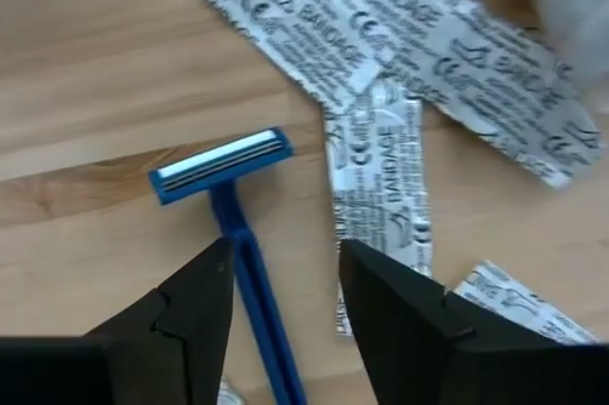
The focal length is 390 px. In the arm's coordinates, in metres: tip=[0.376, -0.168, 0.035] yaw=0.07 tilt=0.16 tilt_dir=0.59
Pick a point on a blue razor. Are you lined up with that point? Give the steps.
Blue razor: at (234, 212)
Going straight down, the gripper lands at: (270, 232)
Offset right in the picture ≈ -0.011 m
Offset up in the picture ≈ 0.009 m
Picture right, in the arm's axes = (cos(yaw), sin(yaw)) = (cos(0.07), sin(0.07)) = (0.998, 0.070)
Picture up, in the arm's axes = (-sin(yaw), cos(yaw)) = (-0.070, 0.998)
Move = offset right × picture right + offset up × picture up = -0.011 × (0.998, 0.070) + 0.009 × (-0.070, 0.998) = (-0.012, 0.008) m
Goal = tip + move = (0.376, -0.168) + (-0.012, 0.008) = (0.364, -0.160) m
Length of the move = √((-0.012)² + 0.008²) = 0.014 m
Lined up (within 0.02 m)? 0.014 < 0.02, so yes
